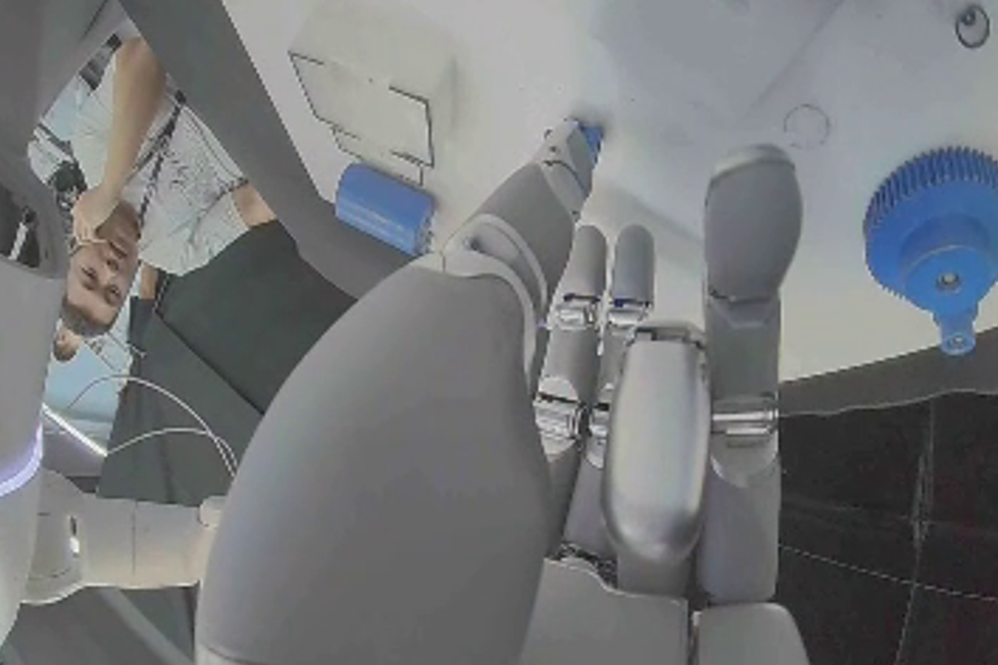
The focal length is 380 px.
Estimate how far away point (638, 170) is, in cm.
14.4
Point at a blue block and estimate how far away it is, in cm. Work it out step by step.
Pixel: (367, 201)
Edges: (338, 184), (429, 229)
Size in the image = sqrt((429 - 338)**2 + (229 - 184)**2) = 102 px
Physical size ~ 6.5 cm
Depth = focal length * physical size / size in the image = 380 * 6.5 / 102 = 24.2 cm
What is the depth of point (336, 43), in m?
0.132
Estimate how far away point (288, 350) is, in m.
1.207
